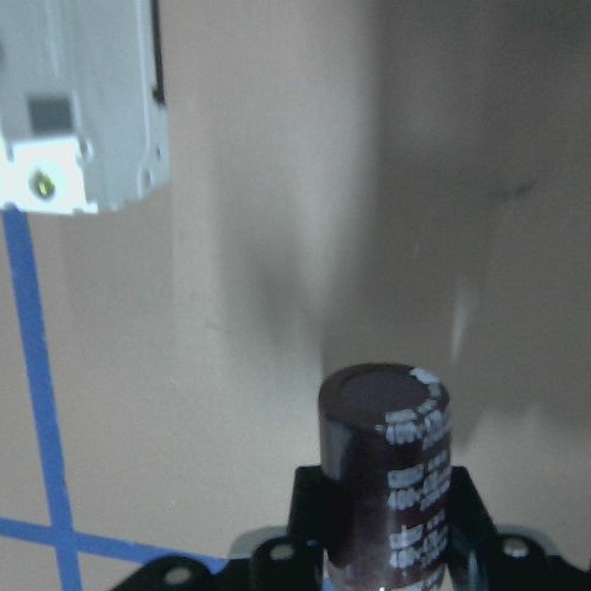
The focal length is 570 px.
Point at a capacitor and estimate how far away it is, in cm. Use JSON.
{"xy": [383, 411], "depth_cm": 12.5}
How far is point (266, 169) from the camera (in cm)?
16.1
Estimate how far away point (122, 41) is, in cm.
13.7
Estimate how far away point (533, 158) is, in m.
0.147
